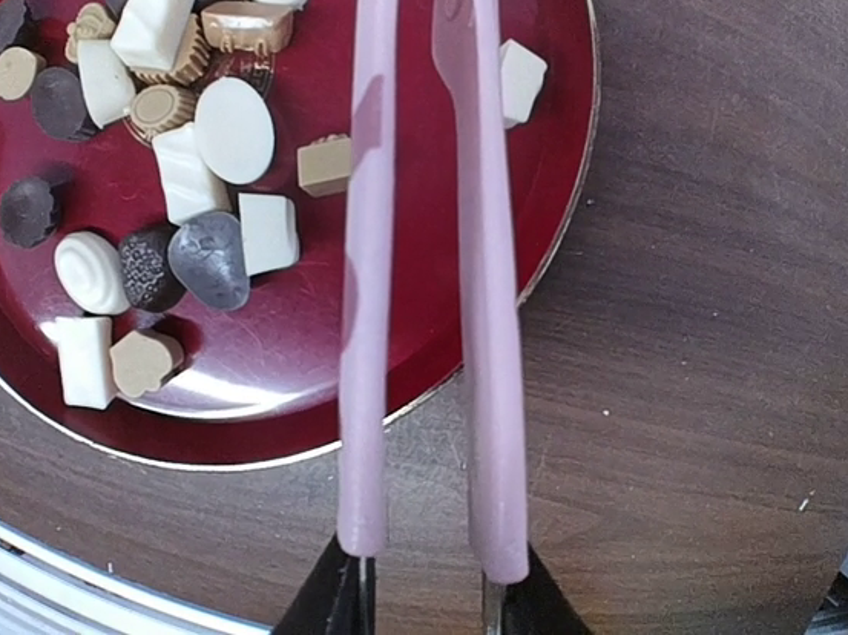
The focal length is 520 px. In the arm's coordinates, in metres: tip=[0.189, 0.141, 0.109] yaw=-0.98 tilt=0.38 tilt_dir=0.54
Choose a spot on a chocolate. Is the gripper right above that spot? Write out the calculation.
Chocolate: at (60, 109)
Spot straight below the gripper: (421, 395)
Error right in the picture ≈ -0.139 m
Error up in the picture ≈ 0.114 m
Picture right, in the arm's axes = (cos(yaw), sin(yaw)) = (cos(-0.98), sin(-0.98)) = (0.557, -0.830)
Picture up, in the arm's axes = (-sin(yaw), cos(yaw)) = (0.830, 0.557)
Move = error right · picture right + error up · picture up = -0.139 · (0.557, -0.830) + 0.114 · (0.830, 0.557) = (0.017, 0.179) m
New position = tip + move = (0.189, 0.141) + (0.017, 0.179) = (0.206, 0.320) m
Length of the move = √(0.017² + 0.179²) = 0.180 m
Lined up (within 0.02 m)? 0.180 ≥ 0.02, so no
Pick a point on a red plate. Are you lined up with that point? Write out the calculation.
Red plate: at (261, 375)
Spot straight below the gripper: (421, 395)
Error right in the picture ≈ -0.062 m
Error up in the picture ≈ 0.009 m
Picture right, in the arm's axes = (cos(yaw), sin(yaw)) = (cos(-0.98), sin(-0.98)) = (0.557, -0.830)
Picture up, in the arm's axes = (-sin(yaw), cos(yaw)) = (0.830, 0.557)
Move = error right · picture right + error up · picture up = -0.062 · (0.557, -0.830) + 0.009 · (0.830, 0.557) = (-0.027, 0.056) m
New position = tip + move = (0.189, 0.141) + (-0.027, 0.056) = (0.162, 0.197) m
Length of the move = √((-0.027)² + 0.056²) = 0.062 m
Lined up (within 0.02 m)? 0.062 ≥ 0.02, so no
